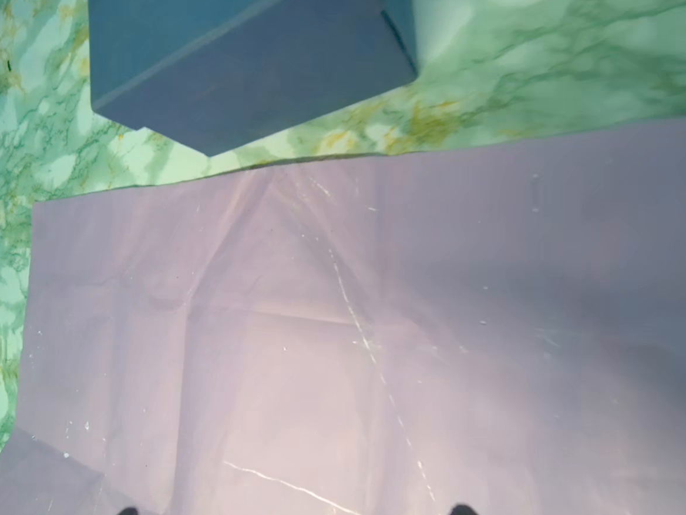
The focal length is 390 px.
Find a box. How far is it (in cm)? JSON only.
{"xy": [232, 49], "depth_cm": 14.3}
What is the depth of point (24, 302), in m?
0.37
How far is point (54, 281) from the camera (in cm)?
33.4
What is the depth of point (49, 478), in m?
0.32
